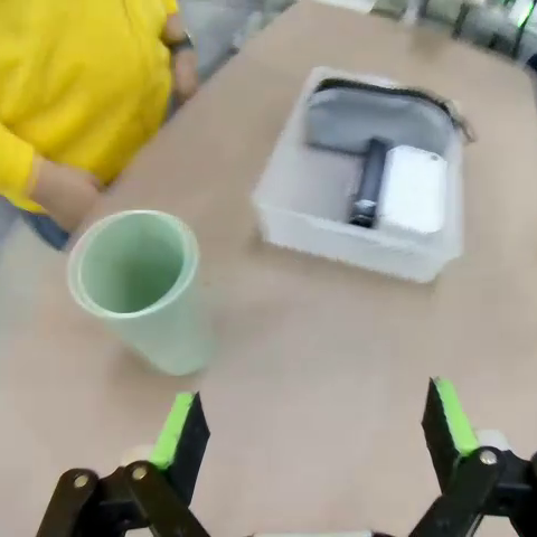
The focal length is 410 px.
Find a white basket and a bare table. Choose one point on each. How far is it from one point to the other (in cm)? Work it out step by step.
White basket: at (339, 233), depth ≈ 40.1 cm
Bare table: at (295, 359), depth ≈ 40.0 cm
Difference across the image ≈ 13.4 cm
Depth difference = 40.1 − 40.0 = 0.1 cm
Total distance = √(difference across the image² + depth difference²) = √(13.4² + 0.1²) = 13.4 cm
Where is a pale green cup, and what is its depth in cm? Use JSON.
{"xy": [138, 284], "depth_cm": 34.0}
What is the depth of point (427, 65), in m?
0.708
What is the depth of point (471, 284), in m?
0.449
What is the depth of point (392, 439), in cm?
35.9
